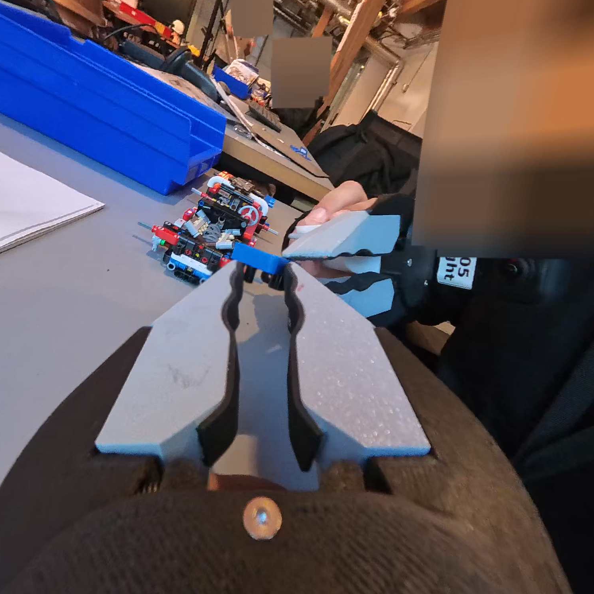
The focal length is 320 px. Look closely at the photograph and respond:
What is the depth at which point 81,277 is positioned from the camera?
221 millimetres

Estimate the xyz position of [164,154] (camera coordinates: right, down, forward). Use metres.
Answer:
(-0.165, -0.176, 0.376)

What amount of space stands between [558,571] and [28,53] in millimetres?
527

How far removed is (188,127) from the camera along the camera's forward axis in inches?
14.12

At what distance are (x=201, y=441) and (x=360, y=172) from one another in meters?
1.22

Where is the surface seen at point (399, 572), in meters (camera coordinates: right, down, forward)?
(0.014, 0.038, 0.046)

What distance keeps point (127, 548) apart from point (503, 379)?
0.29 m

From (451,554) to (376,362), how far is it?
4.2cm

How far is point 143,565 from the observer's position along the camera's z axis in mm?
43

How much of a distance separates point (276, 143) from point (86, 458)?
0.82 metres

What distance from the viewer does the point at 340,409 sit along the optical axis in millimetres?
72

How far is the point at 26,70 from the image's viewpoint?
12.94 inches

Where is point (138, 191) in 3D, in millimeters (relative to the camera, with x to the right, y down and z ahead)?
(-200, -132, 379)

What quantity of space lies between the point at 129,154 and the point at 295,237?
0.975 feet

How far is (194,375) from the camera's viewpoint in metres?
0.08

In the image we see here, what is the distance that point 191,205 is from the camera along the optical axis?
1.419 feet

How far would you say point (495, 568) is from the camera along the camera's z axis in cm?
4.9

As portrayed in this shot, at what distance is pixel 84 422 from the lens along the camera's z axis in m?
0.06

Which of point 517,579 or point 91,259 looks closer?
point 517,579

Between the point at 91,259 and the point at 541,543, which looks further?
the point at 91,259
